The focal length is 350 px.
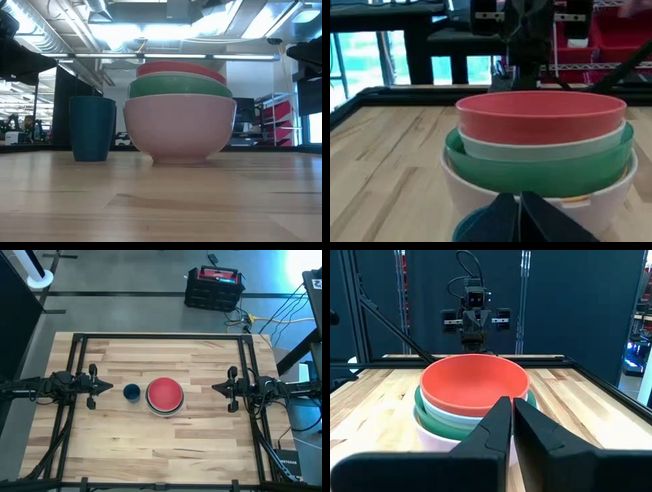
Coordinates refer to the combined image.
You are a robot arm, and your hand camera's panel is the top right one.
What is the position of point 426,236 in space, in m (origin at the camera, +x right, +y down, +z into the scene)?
(-0.065, 0.115, 0.344)

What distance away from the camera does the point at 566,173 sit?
0.863 ft

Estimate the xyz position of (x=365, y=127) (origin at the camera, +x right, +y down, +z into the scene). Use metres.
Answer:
(-0.229, 0.011, 0.634)

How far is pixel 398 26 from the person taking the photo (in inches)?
44.77

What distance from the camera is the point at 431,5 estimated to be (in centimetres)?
120.1

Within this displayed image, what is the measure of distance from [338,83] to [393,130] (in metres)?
2.547

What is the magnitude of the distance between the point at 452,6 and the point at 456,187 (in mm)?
1211

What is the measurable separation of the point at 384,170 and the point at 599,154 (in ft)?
1.031

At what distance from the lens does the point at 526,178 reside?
0.860 feet

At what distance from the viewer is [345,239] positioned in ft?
1.135

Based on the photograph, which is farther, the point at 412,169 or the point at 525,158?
the point at 412,169

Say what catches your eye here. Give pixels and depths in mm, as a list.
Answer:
- pale bowl [543, 148]: 259 mm

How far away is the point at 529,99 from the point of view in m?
0.358

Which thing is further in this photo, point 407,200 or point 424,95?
point 424,95

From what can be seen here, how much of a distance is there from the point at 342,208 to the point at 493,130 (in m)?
0.237

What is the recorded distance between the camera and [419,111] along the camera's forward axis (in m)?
0.694

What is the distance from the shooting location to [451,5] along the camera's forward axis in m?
1.382

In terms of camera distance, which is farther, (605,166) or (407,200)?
(407,200)
